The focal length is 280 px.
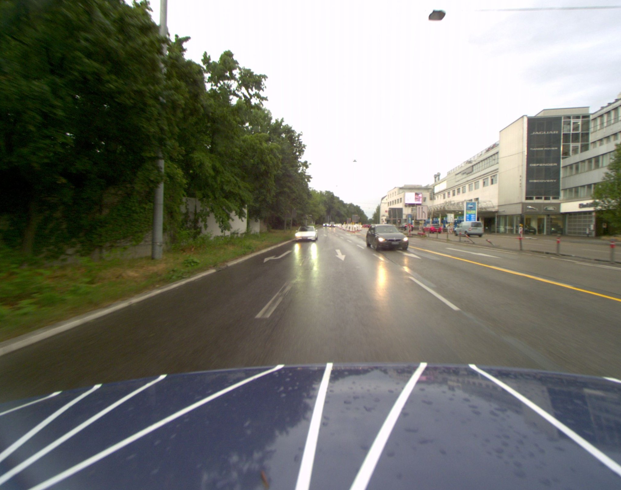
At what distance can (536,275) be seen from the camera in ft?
26.0

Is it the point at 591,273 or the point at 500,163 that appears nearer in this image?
the point at 591,273

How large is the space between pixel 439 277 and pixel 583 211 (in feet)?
149

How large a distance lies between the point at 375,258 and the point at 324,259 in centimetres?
232

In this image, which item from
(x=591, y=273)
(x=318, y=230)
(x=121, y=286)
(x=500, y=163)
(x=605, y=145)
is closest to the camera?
(x=121, y=286)

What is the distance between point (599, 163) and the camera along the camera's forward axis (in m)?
35.2

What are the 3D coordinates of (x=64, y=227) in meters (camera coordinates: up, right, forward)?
(0.63, -8.03, 9.78)

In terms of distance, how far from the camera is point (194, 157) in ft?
48.1

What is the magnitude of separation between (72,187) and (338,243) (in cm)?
1574

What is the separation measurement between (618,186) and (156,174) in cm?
4026

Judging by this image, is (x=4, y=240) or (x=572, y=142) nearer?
(x=4, y=240)

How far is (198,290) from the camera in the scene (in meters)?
7.85

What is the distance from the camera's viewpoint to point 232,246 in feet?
58.6

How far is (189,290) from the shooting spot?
781cm

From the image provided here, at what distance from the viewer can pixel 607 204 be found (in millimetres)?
26805

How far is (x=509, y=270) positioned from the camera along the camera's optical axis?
8.82 meters

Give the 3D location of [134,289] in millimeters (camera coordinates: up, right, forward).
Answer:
(-1068, -4255, 7227)

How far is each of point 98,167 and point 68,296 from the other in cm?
458

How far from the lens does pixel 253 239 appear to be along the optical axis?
897 inches

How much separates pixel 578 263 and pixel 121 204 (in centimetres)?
1737

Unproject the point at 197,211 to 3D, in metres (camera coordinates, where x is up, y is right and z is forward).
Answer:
(2.17, -6.98, 17.88)

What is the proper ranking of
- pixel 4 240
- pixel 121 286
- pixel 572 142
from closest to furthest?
pixel 121 286 < pixel 4 240 < pixel 572 142

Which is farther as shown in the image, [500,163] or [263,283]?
[500,163]
